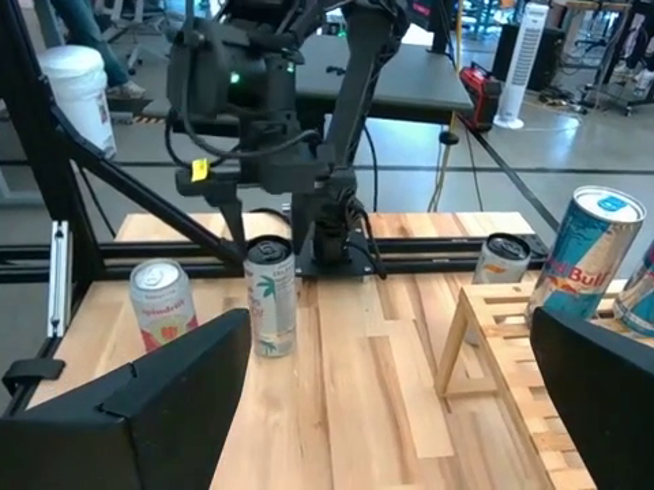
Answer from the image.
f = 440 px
- the surface at (453, 120) camera distance (centimeters): 102
- the surface at (459, 232) distance from the surface at (483, 311) (centimeters): 42
- the surface at (459, 232) z distance from camera (centimeters): 82
- the surface at (590, 36)–the surface at (453, 120) distance (centimeters): 474
